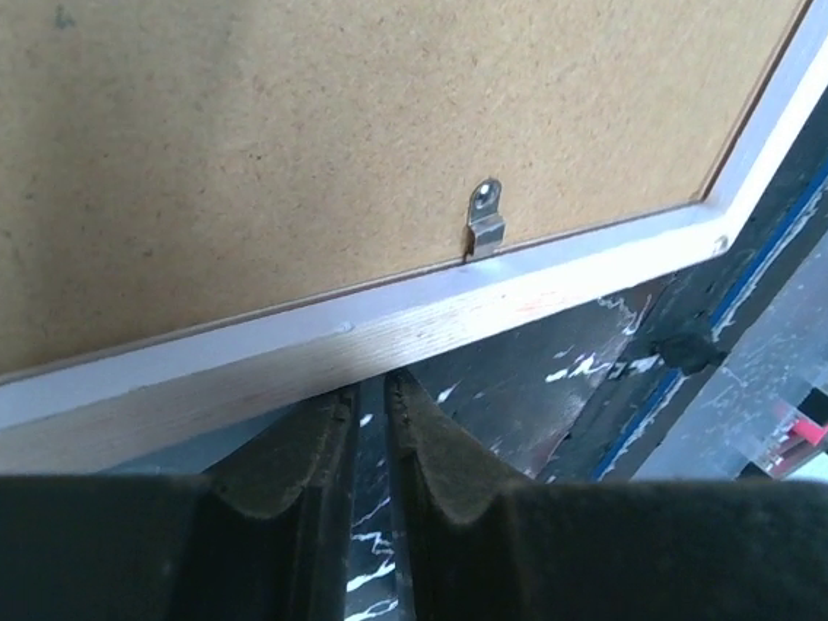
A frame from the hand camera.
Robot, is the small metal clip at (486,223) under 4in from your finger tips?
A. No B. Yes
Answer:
B
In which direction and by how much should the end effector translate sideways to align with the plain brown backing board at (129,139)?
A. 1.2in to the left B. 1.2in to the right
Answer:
A
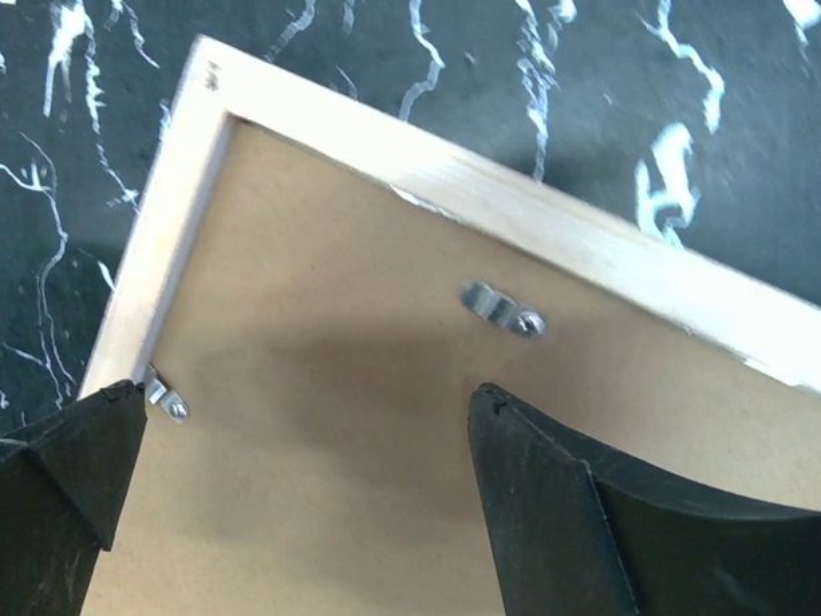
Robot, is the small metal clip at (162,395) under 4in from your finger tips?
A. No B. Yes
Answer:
B
